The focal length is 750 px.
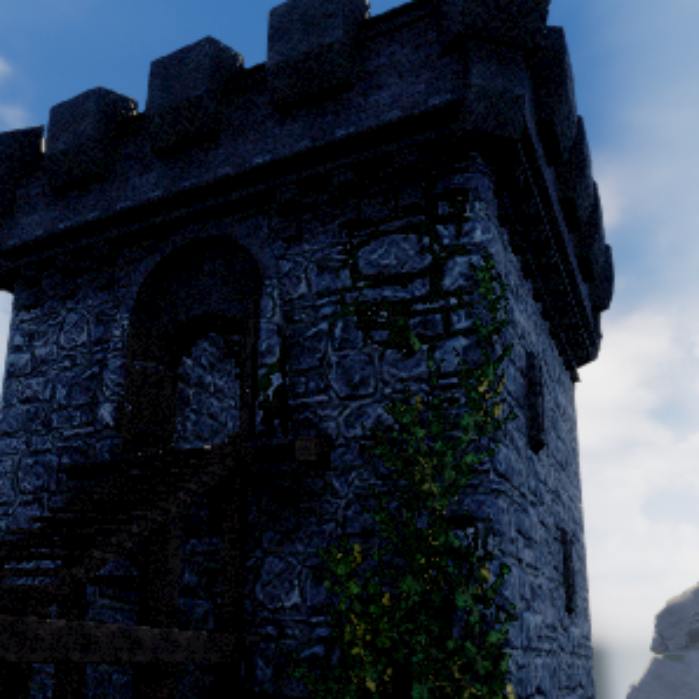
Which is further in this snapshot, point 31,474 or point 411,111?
point 31,474

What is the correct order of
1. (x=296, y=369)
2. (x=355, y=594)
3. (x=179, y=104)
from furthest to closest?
(x=179, y=104), (x=296, y=369), (x=355, y=594)

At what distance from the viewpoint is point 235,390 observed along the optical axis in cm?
2043

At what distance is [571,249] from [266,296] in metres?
7.87

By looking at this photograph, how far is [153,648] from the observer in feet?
25.6

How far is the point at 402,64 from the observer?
1276cm

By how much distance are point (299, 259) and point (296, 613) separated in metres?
5.74

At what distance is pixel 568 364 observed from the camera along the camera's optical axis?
1863 cm

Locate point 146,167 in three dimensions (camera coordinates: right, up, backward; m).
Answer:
(-3.91, 3.42, -14.33)

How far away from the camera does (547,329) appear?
1673cm

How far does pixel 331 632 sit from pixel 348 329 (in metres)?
4.57

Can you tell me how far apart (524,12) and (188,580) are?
32.3 ft

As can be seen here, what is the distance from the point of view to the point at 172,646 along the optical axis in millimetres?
8268

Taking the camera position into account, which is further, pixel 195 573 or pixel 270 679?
pixel 195 573

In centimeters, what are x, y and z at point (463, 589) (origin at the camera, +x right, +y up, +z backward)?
(142, -315, -992)

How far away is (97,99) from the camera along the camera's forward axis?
48.5ft

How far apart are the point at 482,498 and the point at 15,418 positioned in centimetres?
927

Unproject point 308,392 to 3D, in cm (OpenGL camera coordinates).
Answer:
(-70, -70, -1186)

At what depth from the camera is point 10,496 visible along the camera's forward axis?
44.4ft

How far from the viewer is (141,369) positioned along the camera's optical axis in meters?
13.3

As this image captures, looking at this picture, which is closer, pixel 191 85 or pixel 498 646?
pixel 498 646

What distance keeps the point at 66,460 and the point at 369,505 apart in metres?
6.07

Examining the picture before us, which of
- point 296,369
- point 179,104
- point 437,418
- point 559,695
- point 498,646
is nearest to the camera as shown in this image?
point 498,646
